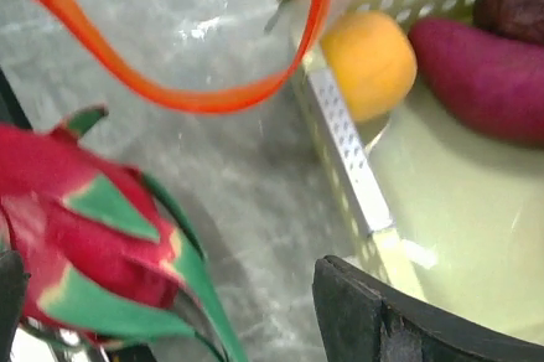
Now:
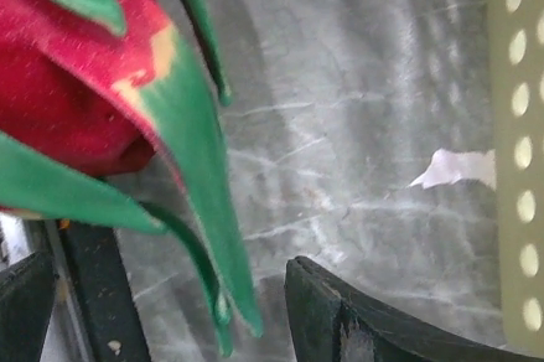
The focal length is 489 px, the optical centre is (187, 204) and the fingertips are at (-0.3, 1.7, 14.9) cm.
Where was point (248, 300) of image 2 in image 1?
out of view
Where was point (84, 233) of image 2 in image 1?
out of view
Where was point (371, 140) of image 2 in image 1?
[291, 264]
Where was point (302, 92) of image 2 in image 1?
[246, 245]
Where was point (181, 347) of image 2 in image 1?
out of view
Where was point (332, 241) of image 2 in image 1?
[286, 326]
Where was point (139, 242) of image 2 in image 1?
[170, 356]
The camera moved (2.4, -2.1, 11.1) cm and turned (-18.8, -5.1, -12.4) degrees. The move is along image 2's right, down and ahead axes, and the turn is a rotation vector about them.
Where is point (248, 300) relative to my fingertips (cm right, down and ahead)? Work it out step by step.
In image 1: out of view, so can't triangulate
Depth by eye ≈ 13.6 cm
Right of the camera = (x - centre x) × depth / focal length = (248 - 187) × 13.6 / 489 = 1.7 cm
Down from the camera = (y - centre y) × depth / focal length = (300 - 204) × 13.6 / 489 = 2.7 cm
From the fingertips = (right, down, depth) - fingertips = (1.7, 2.7, 13.6) - (-0.3, 1.7, 14.9) = (2.0, 1.0, -1.3) cm
Would the fingertips close on that exact spot? maybe
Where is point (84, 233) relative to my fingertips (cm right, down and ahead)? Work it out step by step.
In image 1: out of view, so can't triangulate
Depth by eye ≈ 18.1 cm
Right of the camera = (x - centre x) × depth / focal length = (84 - 187) × 18.1 / 489 = -3.8 cm
Down from the camera = (y - centre y) × depth / focal length = (233 - 204) × 18.1 / 489 = 1.1 cm
From the fingertips = (right, down, depth) - fingertips = (-3.8, 1.1, 18.1) - (-0.3, 1.7, 14.9) = (-3.5, -0.6, 3.2) cm
Would the fingertips close on that exact spot? no
